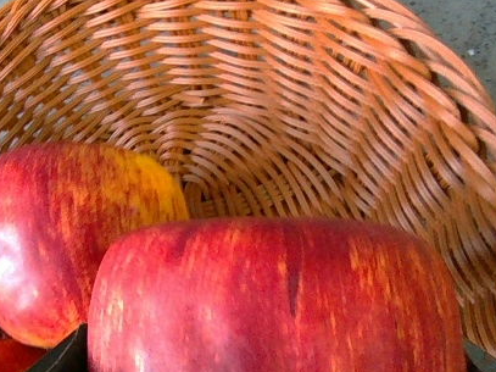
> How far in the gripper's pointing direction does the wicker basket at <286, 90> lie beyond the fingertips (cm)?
Still 12.9 centimetres.
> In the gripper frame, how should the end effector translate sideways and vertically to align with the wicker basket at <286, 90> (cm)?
The gripper should go 2.0 centimetres right and 2.1 centimetres up.
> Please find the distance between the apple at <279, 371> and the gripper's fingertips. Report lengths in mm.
About 31 millimetres from the apple at <279, 371>.
